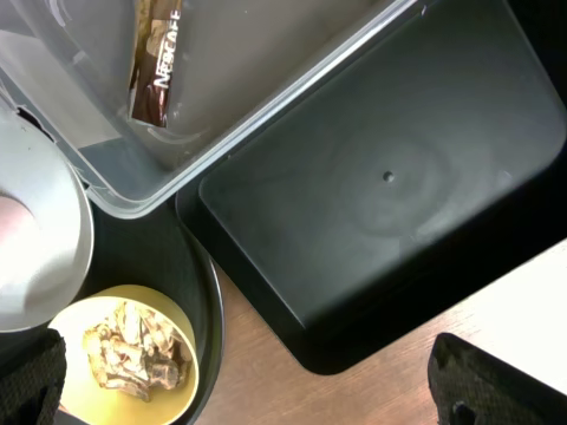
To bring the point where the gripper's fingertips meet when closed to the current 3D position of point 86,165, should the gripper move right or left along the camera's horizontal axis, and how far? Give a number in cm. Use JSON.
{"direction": "left", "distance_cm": 9.0}

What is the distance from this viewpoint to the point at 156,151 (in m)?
0.277

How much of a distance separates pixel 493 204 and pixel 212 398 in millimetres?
286

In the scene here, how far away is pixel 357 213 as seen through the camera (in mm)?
303

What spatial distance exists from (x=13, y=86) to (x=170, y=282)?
0.600ft

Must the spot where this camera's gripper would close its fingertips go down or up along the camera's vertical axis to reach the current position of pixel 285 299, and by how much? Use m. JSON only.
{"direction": "down", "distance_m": 0.037}

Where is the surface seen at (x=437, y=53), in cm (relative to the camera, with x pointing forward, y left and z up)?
(27.8, -10.7, 11.1)

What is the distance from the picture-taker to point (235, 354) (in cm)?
33.2

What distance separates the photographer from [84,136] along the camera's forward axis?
20.4 cm

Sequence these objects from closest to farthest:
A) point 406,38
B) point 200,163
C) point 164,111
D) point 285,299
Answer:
point 200,163
point 164,111
point 406,38
point 285,299

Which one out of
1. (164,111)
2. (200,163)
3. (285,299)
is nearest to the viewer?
(200,163)

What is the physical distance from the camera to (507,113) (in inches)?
11.44

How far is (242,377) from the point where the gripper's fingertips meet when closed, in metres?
0.270

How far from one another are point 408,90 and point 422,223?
101 millimetres

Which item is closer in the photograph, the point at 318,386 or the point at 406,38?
the point at 406,38

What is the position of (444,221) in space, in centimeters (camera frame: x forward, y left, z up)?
(30.9, -12.3, -0.7)

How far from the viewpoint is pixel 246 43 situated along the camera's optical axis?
0.267 metres

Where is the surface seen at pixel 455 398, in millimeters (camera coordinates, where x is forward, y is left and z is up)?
(87, -37, -41)

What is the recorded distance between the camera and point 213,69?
10.61 inches

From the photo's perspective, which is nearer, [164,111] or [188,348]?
[164,111]

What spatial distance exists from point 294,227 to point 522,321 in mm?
207

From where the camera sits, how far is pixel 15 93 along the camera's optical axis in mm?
179

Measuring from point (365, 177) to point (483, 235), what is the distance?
4.06 inches

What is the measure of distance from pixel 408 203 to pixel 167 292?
0.205m

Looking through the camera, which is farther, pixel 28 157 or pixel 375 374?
pixel 375 374

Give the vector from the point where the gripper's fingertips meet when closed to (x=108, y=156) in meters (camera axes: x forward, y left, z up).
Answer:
(0.118, 0.092, 0.067)

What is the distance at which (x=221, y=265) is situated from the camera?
0.949ft
